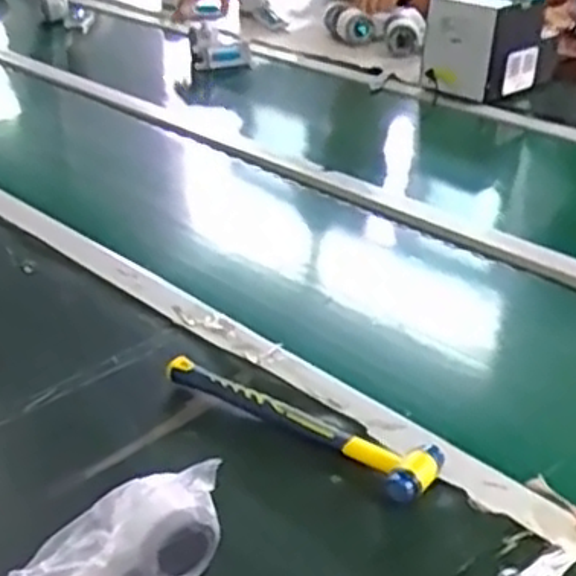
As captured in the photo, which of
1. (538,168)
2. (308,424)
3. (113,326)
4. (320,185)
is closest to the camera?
(308,424)

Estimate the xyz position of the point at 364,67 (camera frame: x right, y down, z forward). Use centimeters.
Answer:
(12.9, -37.6, 156.5)

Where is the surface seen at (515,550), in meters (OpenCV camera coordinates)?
(0.156, 0.181, 0.623)

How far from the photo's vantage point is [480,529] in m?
0.642

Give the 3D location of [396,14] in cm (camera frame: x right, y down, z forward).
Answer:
(19.8, -50.4, 169.8)

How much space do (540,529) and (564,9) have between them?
4.176 feet

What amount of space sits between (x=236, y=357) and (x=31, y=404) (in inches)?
7.44

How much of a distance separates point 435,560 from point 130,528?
8.34 inches

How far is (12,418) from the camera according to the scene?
736 mm

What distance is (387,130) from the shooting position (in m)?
2.140

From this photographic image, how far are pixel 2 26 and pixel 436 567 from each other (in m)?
2.038

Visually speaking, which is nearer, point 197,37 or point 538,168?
point 197,37

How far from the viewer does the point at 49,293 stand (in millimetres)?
927

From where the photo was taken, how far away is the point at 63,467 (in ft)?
2.254

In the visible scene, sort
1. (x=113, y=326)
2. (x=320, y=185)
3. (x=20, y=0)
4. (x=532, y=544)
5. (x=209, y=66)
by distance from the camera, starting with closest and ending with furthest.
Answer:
(x=532, y=544) < (x=113, y=326) < (x=320, y=185) < (x=209, y=66) < (x=20, y=0)

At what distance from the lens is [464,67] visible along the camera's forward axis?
1.394 m

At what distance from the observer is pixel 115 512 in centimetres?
56.6

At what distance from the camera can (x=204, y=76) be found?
1.641m

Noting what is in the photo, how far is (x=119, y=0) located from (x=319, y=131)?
0.611 m

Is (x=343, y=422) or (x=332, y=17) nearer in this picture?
(x=343, y=422)

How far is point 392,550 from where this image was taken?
2.028 ft

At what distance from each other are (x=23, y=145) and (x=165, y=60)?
900mm

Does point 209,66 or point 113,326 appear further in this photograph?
point 209,66
